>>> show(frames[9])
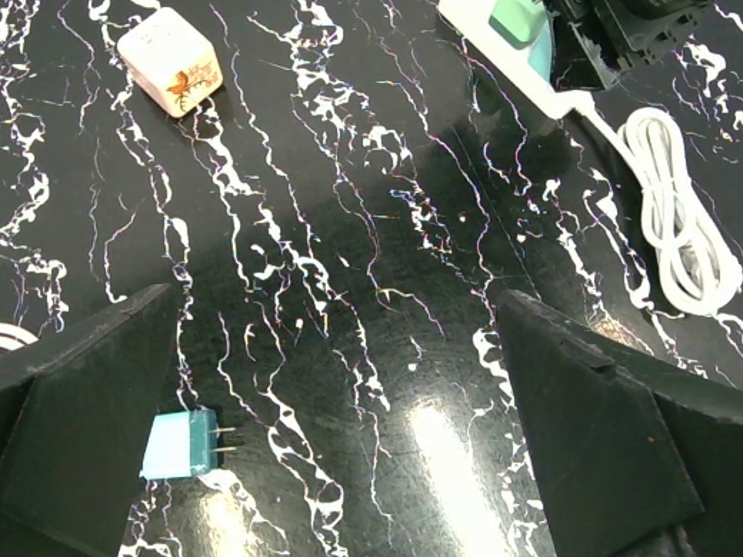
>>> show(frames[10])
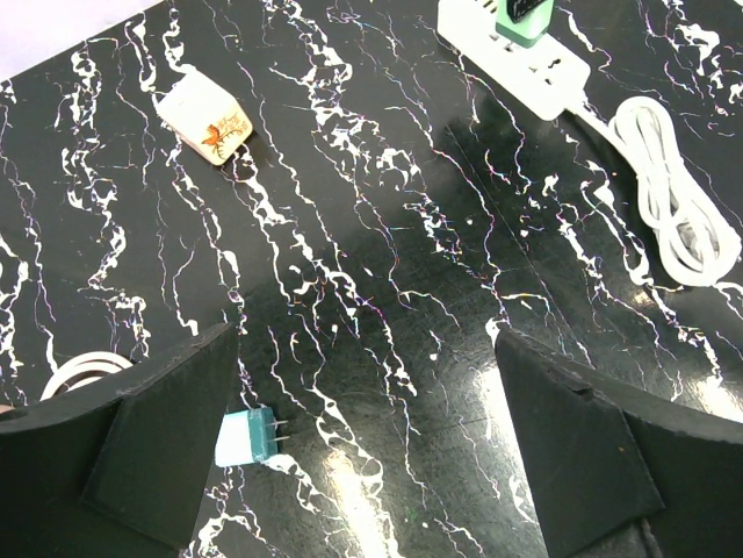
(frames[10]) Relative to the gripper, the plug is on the right.
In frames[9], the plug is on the left.
